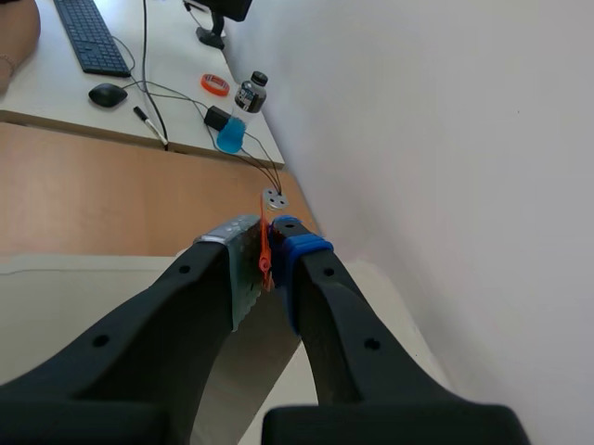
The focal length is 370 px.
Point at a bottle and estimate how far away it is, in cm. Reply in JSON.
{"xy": [251, 96], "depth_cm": 86.0}
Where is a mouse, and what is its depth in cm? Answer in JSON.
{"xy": [106, 95], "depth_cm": 82.7}
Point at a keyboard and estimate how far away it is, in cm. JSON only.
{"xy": [97, 53], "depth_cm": 93.1}
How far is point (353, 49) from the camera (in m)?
0.875
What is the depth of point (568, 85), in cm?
51.2
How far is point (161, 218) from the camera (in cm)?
72.8
